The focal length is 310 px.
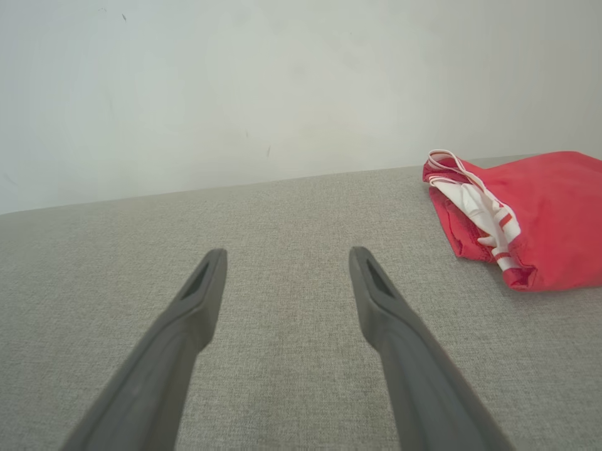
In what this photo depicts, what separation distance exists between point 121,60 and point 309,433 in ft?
2.025

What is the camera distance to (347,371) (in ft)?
0.548

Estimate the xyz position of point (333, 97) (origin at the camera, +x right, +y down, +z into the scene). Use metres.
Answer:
(0.054, -0.213, 0.524)

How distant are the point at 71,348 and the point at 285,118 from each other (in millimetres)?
458

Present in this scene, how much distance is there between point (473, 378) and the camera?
155mm

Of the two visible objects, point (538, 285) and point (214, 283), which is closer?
point (214, 283)

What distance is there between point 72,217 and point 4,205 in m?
0.463

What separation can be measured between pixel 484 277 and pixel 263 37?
0.471 metres

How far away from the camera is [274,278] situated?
0.236 meters

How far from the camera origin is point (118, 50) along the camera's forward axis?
0.516 m

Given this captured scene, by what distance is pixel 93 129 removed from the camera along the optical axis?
22.97 inches

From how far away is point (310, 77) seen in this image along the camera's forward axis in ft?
1.685

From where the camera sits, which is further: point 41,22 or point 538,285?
point 41,22

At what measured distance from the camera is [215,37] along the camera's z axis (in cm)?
49.8

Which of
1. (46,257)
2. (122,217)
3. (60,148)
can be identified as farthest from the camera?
(60,148)

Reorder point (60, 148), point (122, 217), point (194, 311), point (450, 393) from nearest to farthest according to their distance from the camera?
point (450, 393) < point (194, 311) < point (122, 217) < point (60, 148)

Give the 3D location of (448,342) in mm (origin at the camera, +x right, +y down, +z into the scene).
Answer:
(86, 68, 173)

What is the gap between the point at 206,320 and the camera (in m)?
0.084

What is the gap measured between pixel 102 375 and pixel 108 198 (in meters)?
0.566

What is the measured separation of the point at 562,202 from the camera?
0.215 meters

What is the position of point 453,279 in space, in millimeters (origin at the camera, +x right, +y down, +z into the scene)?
(107, 38, 212)

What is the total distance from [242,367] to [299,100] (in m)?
0.463

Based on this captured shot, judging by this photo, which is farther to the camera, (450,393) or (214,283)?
(214,283)
